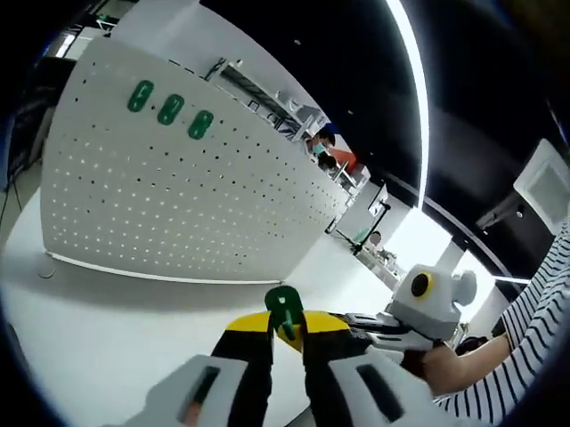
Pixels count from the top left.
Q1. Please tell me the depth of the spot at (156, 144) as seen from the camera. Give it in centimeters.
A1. 19.8

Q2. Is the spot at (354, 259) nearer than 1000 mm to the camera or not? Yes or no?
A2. No.

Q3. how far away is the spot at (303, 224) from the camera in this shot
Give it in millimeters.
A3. 509

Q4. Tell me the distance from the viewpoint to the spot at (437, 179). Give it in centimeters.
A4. 299.1

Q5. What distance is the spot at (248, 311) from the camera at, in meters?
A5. 0.424

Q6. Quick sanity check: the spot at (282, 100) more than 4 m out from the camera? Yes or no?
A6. No.

